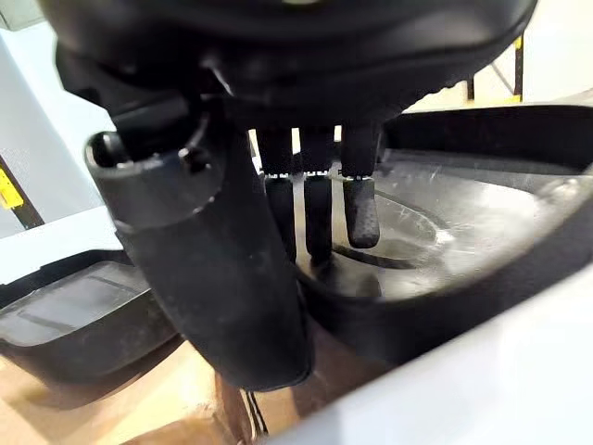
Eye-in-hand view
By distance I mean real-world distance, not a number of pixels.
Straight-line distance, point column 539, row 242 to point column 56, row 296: 29.8 cm.
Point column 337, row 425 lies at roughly 6.9 cm from the camera.
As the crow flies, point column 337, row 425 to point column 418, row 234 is 11.7 cm.
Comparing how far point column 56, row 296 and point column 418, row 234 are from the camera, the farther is point column 56, row 296.
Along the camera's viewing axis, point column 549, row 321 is 7.3 cm out.
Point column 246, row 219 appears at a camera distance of 6.7 cm.
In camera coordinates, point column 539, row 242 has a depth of 8.4 cm.
